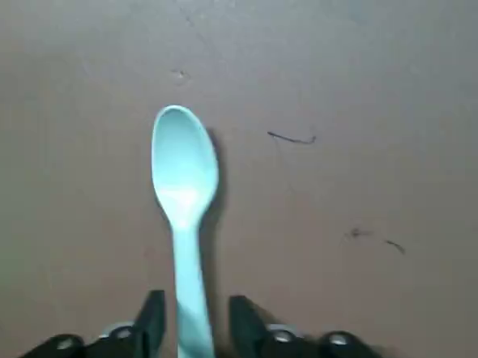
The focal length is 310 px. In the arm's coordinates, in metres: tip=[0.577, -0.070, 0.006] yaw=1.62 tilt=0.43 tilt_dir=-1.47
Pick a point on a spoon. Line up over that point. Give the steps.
Spoon: at (184, 175)
Where the gripper would land: (202, 305)
Error right in the image ≈ -0.008 m
Error up in the image ≈ 0.064 m
Image right, in the arm's axes = (cos(yaw), sin(yaw)) = (cos(1.62), sin(1.62)) = (-0.049, 0.999)
Image up, in the arm's axes = (-sin(yaw), cos(yaw)) = (-0.999, -0.049)
Move = error right * image right + error up * image up = -0.008 * (-0.049, 0.999) + 0.064 * (-0.999, -0.049) = (-0.064, -0.011) m
Goal = tip + move = (0.577, -0.070) + (-0.064, -0.011) = (0.513, -0.081) m
Distance to move = sqrt((-0.064)^2 + (-0.011)^2) = 0.065 m
Already lined up (within 0.02 m)? 0.065 >= 0.02, so no
